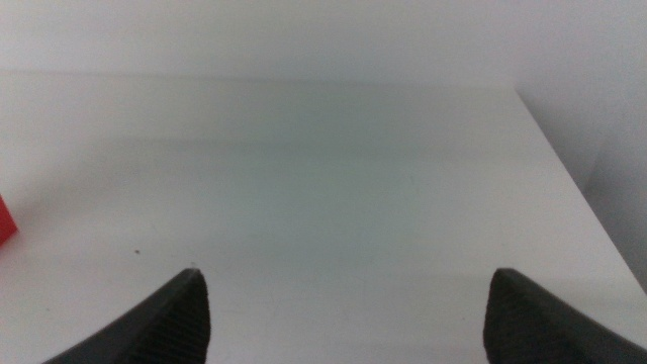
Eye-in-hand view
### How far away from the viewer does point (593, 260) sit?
about 13.7 inches

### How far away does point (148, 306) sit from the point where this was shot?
about 3.7 inches

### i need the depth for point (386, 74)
about 24.3 inches

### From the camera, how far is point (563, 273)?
about 13.3 inches

